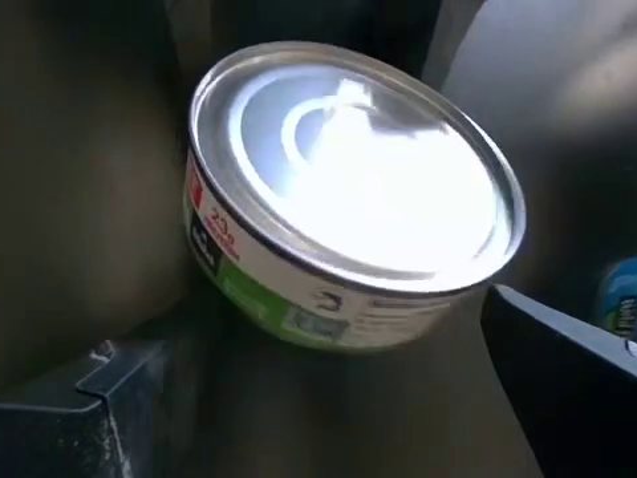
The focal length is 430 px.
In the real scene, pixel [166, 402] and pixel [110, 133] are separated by 97 millimetres, point to point.
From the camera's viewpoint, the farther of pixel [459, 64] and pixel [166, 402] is pixel [459, 64].
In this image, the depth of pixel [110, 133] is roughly 138 millimetres.
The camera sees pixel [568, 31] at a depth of 217 millimetres.
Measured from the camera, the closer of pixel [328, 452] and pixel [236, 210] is pixel [236, 210].
